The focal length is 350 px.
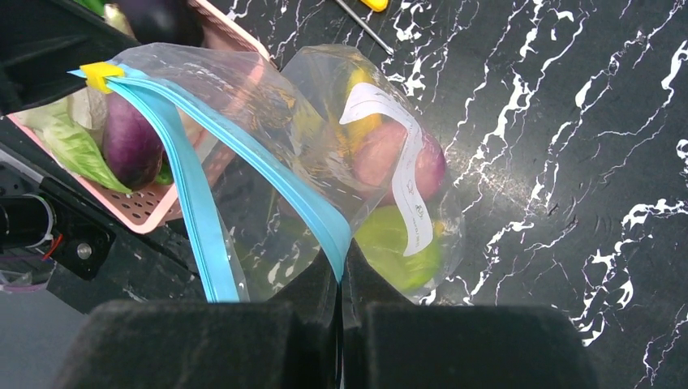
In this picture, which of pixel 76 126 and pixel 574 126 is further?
pixel 574 126

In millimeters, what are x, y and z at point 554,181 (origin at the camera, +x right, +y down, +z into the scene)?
(205, -17, 341)

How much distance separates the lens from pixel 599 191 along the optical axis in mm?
334

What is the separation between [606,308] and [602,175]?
12.9 cm

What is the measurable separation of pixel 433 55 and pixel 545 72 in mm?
109

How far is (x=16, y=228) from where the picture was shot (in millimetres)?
386

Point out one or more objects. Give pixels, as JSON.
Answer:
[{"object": "teal-blue zipper strip", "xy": [191, 186]}]

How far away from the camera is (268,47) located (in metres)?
0.385

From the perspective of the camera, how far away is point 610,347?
0.337 metres

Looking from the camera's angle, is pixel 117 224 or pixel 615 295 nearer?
pixel 615 295

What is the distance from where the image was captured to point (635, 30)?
1.064 feet

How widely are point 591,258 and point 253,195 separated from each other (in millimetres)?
349

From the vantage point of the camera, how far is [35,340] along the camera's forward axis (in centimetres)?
45.3

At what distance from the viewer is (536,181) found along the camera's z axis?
0.343m

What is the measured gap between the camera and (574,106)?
33.5cm

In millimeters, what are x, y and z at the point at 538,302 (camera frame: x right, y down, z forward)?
(193, 104, 347)

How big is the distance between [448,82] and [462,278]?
0.200m

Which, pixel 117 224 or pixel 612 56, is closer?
pixel 612 56
